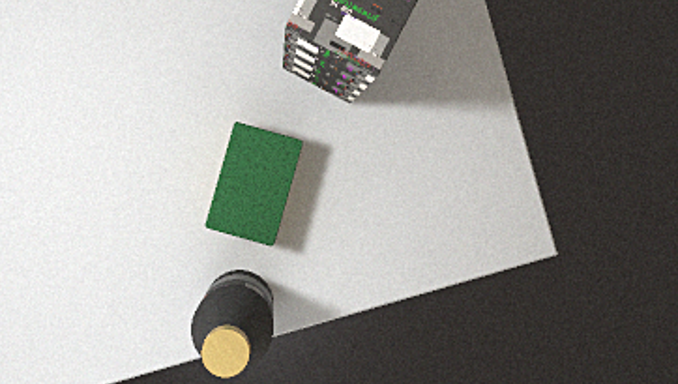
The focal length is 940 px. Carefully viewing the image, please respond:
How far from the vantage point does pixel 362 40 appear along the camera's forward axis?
59.7cm

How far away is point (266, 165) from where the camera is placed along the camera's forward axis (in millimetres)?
783

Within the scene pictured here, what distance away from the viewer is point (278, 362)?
5.716 feet

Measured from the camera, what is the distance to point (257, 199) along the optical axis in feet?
2.57

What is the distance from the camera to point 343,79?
0.70 meters
